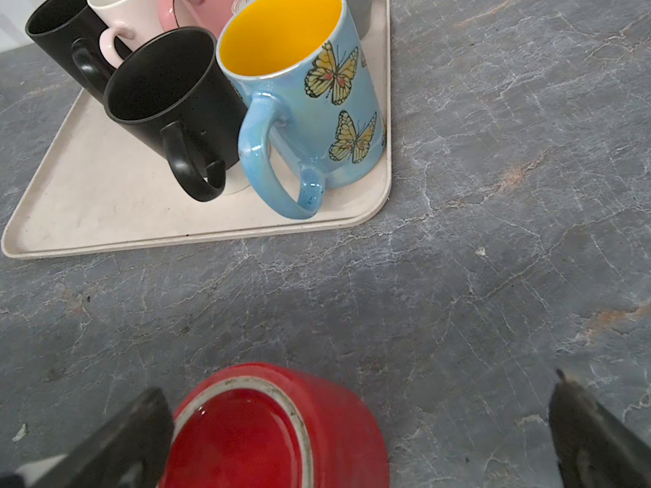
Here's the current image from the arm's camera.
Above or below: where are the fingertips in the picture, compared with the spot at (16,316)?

Below

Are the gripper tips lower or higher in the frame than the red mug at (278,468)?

Higher

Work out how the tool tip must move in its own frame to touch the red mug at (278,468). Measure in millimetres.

Left by 29 millimetres, down by 62 millimetres and forward by 22 millimetres

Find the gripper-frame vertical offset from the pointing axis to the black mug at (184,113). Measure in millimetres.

Up by 18 millimetres

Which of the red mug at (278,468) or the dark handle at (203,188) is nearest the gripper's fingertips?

The red mug

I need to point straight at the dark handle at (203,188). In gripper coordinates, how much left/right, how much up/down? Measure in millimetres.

Left by 99 millimetres and down by 24 millimetres

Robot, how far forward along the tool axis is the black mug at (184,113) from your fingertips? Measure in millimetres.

182 millimetres

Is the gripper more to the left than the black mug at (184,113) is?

No

